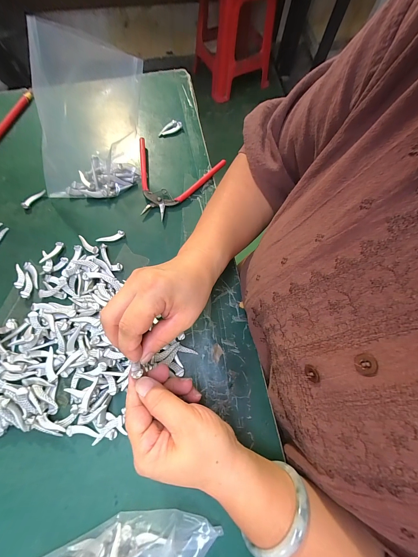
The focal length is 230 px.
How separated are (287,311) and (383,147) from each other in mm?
126

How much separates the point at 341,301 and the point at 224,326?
14.2cm

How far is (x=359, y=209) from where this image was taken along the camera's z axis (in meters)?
0.164

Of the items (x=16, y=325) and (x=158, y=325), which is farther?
(x=16, y=325)

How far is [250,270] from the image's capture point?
0.853 ft

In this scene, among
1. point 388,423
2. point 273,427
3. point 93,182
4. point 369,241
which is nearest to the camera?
point 388,423

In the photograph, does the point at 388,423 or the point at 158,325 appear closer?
the point at 388,423

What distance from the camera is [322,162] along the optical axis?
0.202 m

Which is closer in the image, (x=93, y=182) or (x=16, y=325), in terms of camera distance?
(x=16, y=325)

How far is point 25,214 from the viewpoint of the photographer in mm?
334

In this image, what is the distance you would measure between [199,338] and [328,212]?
184 mm

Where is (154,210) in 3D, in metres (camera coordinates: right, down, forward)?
(-0.080, -0.097, 0.339)

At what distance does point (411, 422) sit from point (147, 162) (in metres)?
0.417

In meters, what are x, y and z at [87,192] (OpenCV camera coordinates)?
(-0.176, -0.124, 0.339)

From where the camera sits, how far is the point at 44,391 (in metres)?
0.244

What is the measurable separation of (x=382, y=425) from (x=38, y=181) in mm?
481

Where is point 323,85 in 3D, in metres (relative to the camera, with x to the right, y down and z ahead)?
(0.097, -0.163, 0.214)

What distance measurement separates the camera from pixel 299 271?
193 millimetres

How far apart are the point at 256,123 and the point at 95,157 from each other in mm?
236

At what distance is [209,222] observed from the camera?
259 millimetres

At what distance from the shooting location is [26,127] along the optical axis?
0.393 meters

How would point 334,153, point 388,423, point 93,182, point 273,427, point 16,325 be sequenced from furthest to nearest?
point 93,182 → point 16,325 → point 273,427 → point 334,153 → point 388,423

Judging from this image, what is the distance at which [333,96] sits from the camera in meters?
0.201
